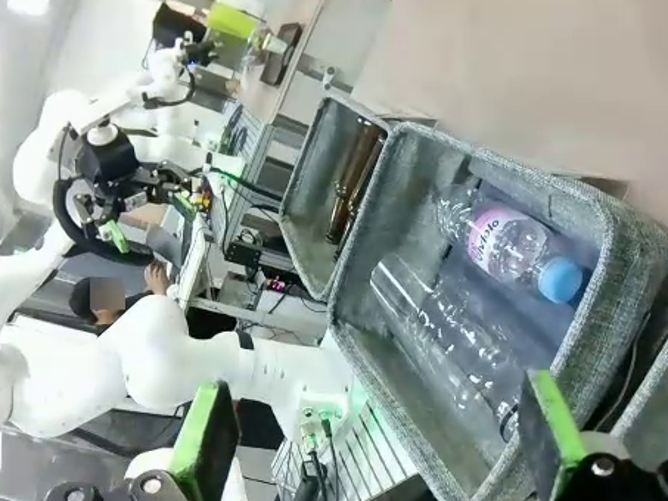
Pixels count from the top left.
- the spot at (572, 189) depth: 0.282 meters.
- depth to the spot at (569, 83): 0.436 meters.
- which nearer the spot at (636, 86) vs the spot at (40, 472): The spot at (636, 86).
